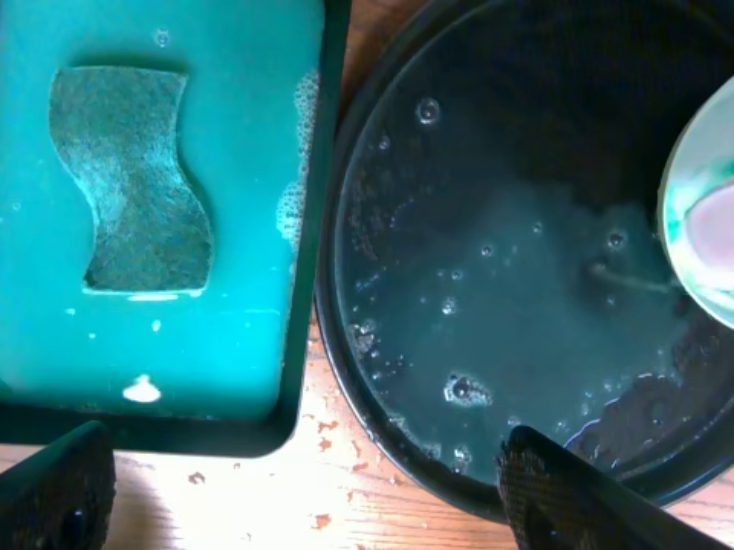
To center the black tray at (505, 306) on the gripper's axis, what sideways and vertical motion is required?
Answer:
Go 12.6 cm right and 8.4 cm down.
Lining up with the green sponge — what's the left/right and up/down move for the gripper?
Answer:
Just 9.1 cm left and 0.2 cm up.
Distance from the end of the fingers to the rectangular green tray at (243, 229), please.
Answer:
Distance is 20.0 cm.
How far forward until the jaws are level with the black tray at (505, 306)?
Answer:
Around 20.4 cm forward.
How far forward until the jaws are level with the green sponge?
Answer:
That'd be 18.6 cm.
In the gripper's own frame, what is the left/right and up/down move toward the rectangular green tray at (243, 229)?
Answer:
You'd move 3.6 cm left and 2.9 cm down.
